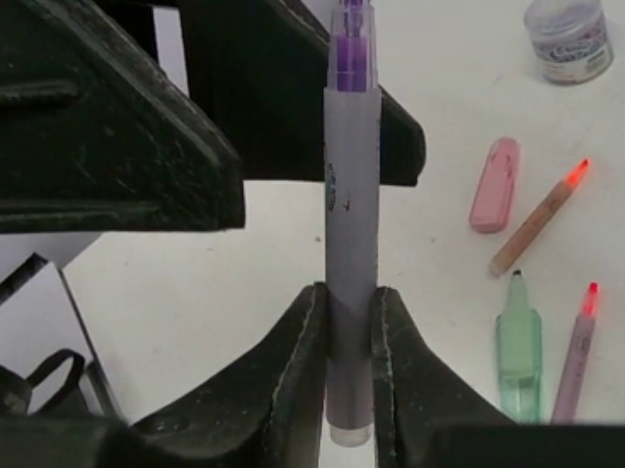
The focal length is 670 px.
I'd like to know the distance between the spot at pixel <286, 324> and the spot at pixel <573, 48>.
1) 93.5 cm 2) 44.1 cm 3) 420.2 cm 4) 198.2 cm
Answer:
2) 44.1 cm
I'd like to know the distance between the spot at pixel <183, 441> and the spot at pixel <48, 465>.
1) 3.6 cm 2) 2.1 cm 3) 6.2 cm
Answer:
1) 3.6 cm
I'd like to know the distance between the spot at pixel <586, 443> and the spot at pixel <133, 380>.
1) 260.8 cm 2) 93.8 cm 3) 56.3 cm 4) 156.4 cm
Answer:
3) 56.3 cm
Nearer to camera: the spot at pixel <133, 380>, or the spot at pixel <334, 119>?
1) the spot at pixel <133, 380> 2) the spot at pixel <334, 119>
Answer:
2) the spot at pixel <334, 119>
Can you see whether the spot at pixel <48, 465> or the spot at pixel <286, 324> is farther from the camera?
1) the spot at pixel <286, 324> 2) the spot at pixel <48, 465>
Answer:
1) the spot at pixel <286, 324>
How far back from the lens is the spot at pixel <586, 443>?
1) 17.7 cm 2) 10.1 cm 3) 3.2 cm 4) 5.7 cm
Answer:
3) 3.2 cm
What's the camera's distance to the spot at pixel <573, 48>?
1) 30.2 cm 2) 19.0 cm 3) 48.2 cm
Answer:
3) 48.2 cm
